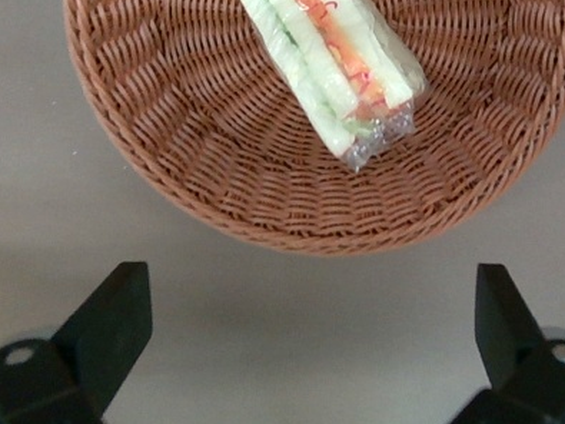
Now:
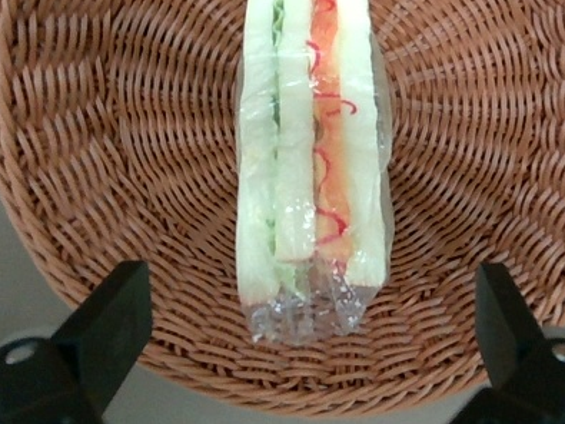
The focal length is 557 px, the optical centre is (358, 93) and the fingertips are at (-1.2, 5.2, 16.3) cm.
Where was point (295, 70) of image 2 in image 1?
[286, 5]
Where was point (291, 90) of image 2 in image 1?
[290, 18]
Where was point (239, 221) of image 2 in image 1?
[308, 113]
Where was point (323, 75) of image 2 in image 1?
out of view
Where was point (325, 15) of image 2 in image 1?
out of view
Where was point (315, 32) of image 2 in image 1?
out of view
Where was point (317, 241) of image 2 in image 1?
[357, 94]
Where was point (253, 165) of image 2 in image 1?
[295, 76]
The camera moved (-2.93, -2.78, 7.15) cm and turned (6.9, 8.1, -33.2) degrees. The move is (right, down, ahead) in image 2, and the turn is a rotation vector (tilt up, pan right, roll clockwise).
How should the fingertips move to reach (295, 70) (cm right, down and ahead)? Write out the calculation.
In image 1: (286, 5)
Lens distortion: small
Corrected for the turn = (286, 5) rotated by (-6.9, -8.1, 33.2) degrees = (252, 21)
Parallax in y = 21 − 70 = -49 px
Pixels from centre = 21 − 93 = -72 px
Depth = (focal length × move down − pixels from centre × move ahead) ÷ parallax = (557 × (-2.78) − (-72) × 7.15) ÷ (-49) = (-1548.46 − (-514.8)) ÷ (-49) = -1033.66 ÷ (-49) = 21.1 cm
Right of the camera = (x − centre x) × depth ÷ focal length = (295 − 358) × 21.1 ÷ 557 = -2.4 cm
Down from the camera = (y − centre y) × depth ÷ focal length = (70 − 93) × 21.1 ÷ 557 = -0.9 cm
From the fingertips = (right, down, depth) − fingertips = (-2.4, -0.9, 21.1) − (-1.2, 5.2, 16.3) = (-1.2, -6.1, 4.8) cm
Between the fingers? no
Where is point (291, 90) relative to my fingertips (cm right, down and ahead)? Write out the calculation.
In image 1: (290, 18)
Lens distortion: small
Corrected for the turn = (290, 18) rotated by (-6.9, -8.1, 33.2) degrees = (248, 34)
Parallax in y = 34 − 90 = -56 px
Pixels from centre = 34 − 93 = -59 px
Depth = (focal length × move down − pixels from centre × move ahead) ÷ parallax = (557 × (-2.78) − (-59) × 7.15) ÷ (-56) = (-1548.46 − (-421.85)) ÷ (-56) = -1126.61 ÷ (-56) = 20.1 cm
Right of the camera = (x − centre x) × depth ÷ focal length = (291 − 358) × 20.1 ÷ 557 = -2.4 cm
Down from the camera = (y − centre y) × depth ÷ focal length = (90 − 93) × 20.1 ÷ 557 = -0.1 cm
From the fingertips = (right, down, depth) − fingertips = (-2.4, -0.1, 20.1) − (-1.2, 5.2, 16.3) = (-1.2, -5.3, 3.8) cm
Between the fingers? no
